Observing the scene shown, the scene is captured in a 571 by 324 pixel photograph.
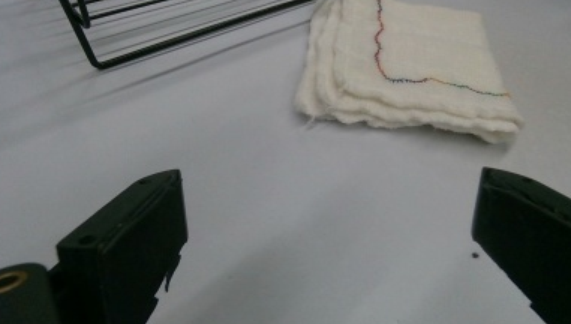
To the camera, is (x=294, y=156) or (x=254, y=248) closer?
(x=254, y=248)

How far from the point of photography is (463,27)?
0.26m

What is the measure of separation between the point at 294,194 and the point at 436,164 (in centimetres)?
8.8

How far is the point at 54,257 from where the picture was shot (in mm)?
135

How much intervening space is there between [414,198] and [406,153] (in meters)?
0.03

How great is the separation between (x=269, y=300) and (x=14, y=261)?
0.10m

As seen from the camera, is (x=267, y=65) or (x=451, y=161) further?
(x=267, y=65)

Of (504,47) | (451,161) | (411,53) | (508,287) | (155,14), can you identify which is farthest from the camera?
(504,47)

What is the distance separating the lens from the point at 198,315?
0.13m

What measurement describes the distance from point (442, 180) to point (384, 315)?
0.280 feet

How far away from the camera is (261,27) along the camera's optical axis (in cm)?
25.9

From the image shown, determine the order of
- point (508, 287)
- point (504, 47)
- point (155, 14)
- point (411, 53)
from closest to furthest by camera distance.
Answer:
point (508, 287)
point (411, 53)
point (155, 14)
point (504, 47)

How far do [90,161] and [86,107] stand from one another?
1.60 inches

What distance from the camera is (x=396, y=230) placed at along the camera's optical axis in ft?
0.52

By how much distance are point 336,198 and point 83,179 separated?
0.412ft

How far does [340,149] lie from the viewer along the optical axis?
0.19m

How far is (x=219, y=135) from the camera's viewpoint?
0.19 meters

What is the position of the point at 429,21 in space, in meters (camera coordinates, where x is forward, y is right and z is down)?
(0.258, 0.116, -0.113)

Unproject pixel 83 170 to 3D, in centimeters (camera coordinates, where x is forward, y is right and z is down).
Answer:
(16.4, -10.1, 0.4)

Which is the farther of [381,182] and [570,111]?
[570,111]

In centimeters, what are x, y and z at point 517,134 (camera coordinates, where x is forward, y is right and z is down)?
(21.0, 15.4, -1.8)

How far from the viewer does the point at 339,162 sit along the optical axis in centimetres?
18.1

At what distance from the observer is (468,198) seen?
0.570 ft
